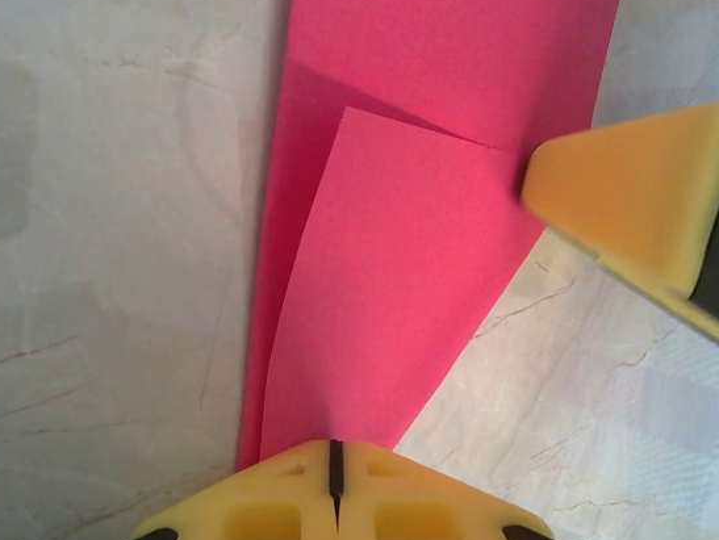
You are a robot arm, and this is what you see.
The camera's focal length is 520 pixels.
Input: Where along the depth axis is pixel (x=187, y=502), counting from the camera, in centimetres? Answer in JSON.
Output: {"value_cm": 6.7}
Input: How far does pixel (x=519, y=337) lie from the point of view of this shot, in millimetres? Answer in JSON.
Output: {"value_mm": 134}
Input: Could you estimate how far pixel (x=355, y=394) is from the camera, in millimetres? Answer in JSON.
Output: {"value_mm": 95}
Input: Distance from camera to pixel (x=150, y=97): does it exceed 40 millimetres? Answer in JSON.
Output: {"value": true}
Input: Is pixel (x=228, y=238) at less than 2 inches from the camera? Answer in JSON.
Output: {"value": false}
